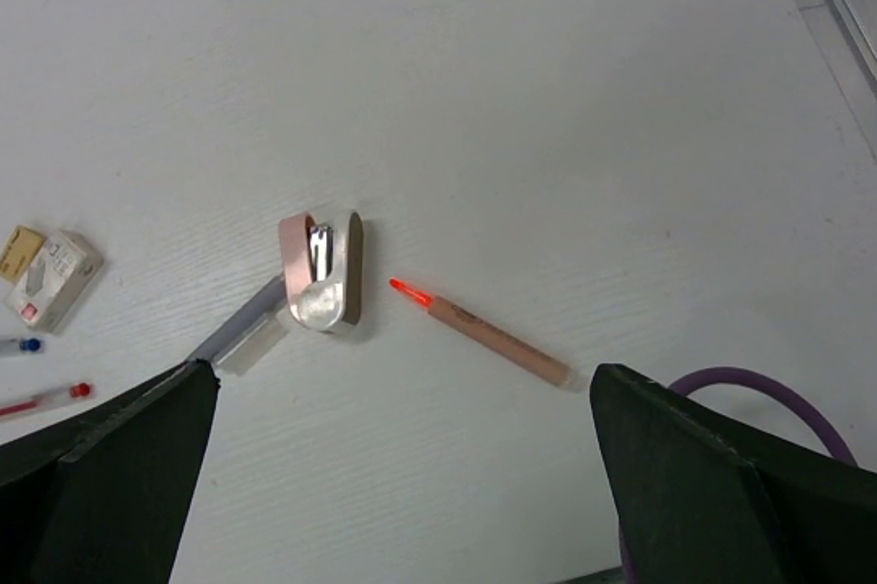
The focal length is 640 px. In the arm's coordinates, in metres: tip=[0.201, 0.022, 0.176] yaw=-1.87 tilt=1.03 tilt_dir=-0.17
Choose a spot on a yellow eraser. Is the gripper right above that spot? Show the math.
Yellow eraser: pixel (23, 245)
Where the gripper would land: (476, 384)
Gap right in the image ≈ -0.268 m
Gap up in the image ≈ 0.082 m
Image right, in the arm's axes = (cos(yaw), sin(yaw)) = (cos(-1.87), sin(-1.87)) = (-0.295, -0.956)
Image up, in the arm's axes = (-sin(yaw), cos(yaw)) = (0.956, -0.295)
Move = gap right × image right + gap up × image up = -0.268 × (-0.295, -0.956) + 0.082 × (0.956, -0.295) = (0.157, 0.232) m
Goal = tip + move = (0.201, 0.022) + (0.157, 0.232) = (0.358, 0.254) m
Distance to move = √(0.157² + 0.232²) = 0.280 m
Lined up (within 0.02 m)? 0.280 ≥ 0.02, so no
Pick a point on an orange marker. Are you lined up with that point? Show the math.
Orange marker: pixel (449, 313)
Where the gripper would land: (476, 384)
Gap right in the image ≈ -0.012 m
Gap up in the image ≈ 0.035 m
Image right, in the arm's axes = (cos(yaw), sin(yaw)) = (cos(-1.87), sin(-1.87)) = (-0.295, -0.956)
Image up, in the arm's axes = (-sin(yaw), cos(yaw)) = (0.956, -0.295)
Move = gap right × image right + gap up × image up = -0.012 × (-0.295, -0.956) + 0.035 × (0.956, -0.295) = (0.037, 0.001) m
Goal = tip + move = (0.201, 0.022) + (0.037, 0.001) = (0.238, 0.023) m
Distance to move = √(0.037² + 0.001²) = 0.037 m
Lined up (within 0.02 m)? 0.037 ≥ 0.02, so no
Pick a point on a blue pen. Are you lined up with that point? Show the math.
Blue pen: pixel (2, 346)
Where the gripper would land: (476, 384)
Gap right in the image ≈ -0.285 m
Gap up in the image ≈ 0.023 m
Image right, in the arm's axes = (cos(yaw), sin(yaw)) = (cos(-1.87), sin(-1.87)) = (-0.295, -0.956)
Image up, in the arm's axes = (-sin(yaw), cos(yaw)) = (0.956, -0.295)
Move = gap right × image right + gap up × image up = -0.285 × (-0.295, -0.956) + 0.023 × (0.956, -0.295) = (0.106, 0.266) m
Goal = tip + move = (0.201, 0.022) + (0.106, 0.266) = (0.307, 0.288) m
Distance to move = √(0.106² + 0.266²) = 0.286 m
Lined up (within 0.02 m)? 0.286 ≥ 0.02, so no
